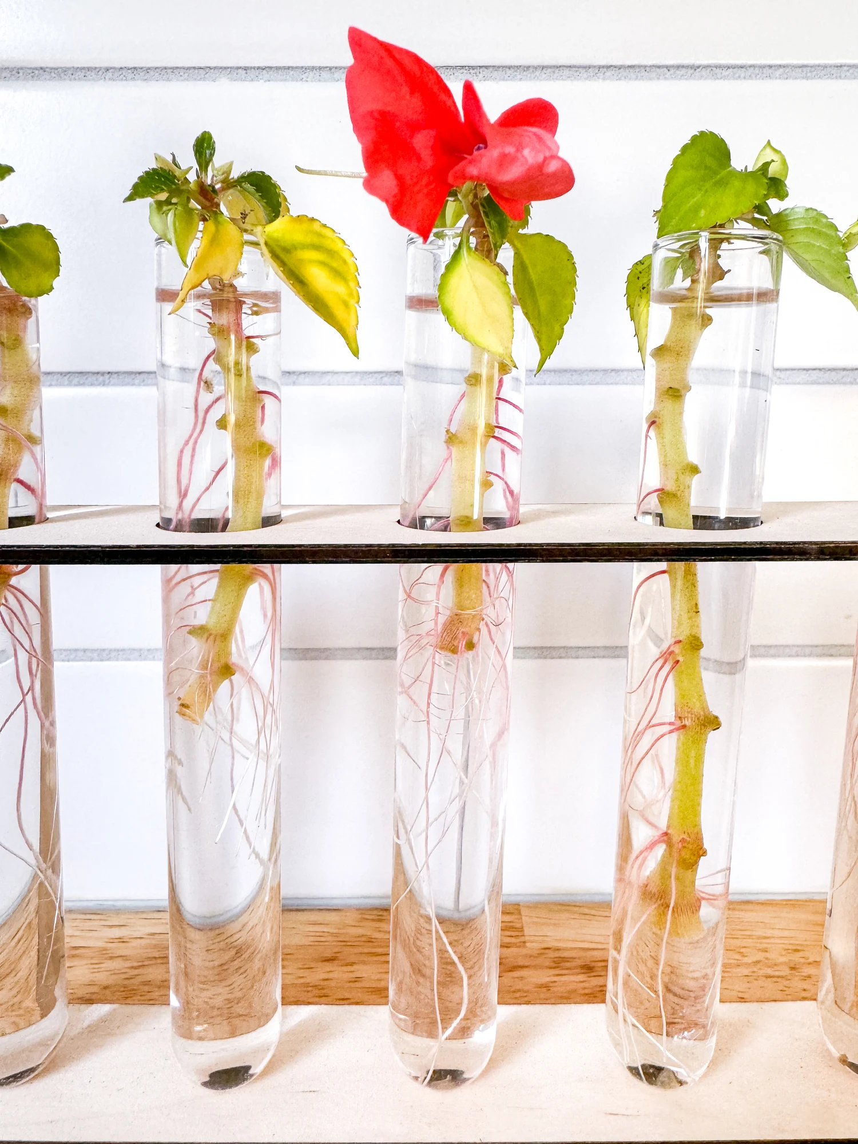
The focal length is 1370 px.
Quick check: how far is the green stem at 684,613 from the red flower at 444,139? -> 9.6 cm
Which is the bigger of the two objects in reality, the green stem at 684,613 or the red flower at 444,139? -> the green stem
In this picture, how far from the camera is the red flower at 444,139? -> 23.3 cm
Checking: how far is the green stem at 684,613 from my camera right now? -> 25.8 cm
